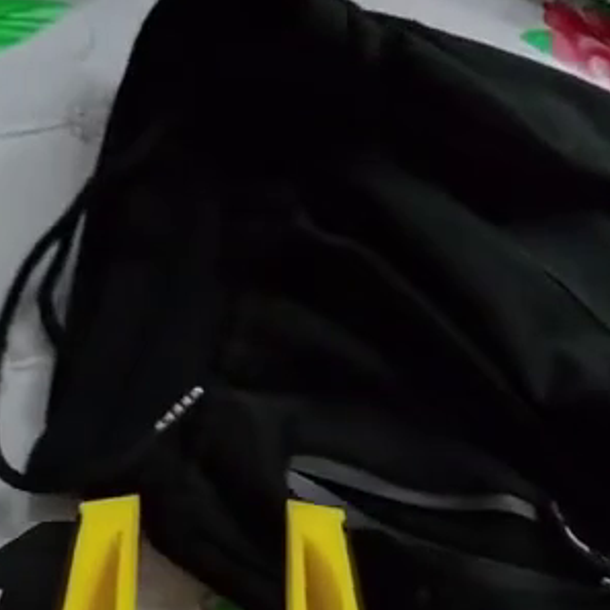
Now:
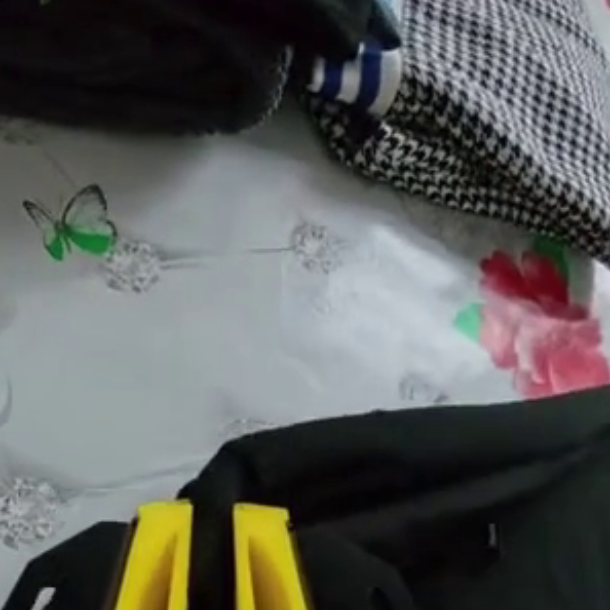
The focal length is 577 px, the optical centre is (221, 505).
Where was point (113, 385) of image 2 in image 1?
hidden
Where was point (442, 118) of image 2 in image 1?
out of view
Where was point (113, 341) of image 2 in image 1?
hidden
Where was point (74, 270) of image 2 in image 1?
out of view
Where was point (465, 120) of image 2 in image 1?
out of view
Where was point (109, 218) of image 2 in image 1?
out of view
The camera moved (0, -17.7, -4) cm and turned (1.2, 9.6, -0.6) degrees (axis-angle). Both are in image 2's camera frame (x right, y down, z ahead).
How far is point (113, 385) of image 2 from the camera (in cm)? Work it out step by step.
Match in image 1: hidden, so can't triangulate
Depth by eye ≈ 27.6 cm
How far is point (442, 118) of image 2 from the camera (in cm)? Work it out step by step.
Match in image 1: out of view, so can't triangulate
Depth by eye ≈ 29.7 cm
